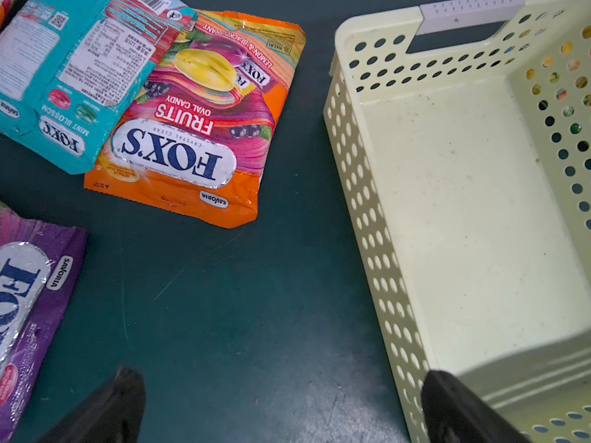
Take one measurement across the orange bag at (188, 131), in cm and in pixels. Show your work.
Physical size ≈ 17.2 cm
Endpoints: (167, 209), (222, 12)
Size in pixels = √((222 − 167)² + (209 − 12)²) = 205 px
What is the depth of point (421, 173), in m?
0.255
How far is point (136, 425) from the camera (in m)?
0.098
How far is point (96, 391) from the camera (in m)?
0.083
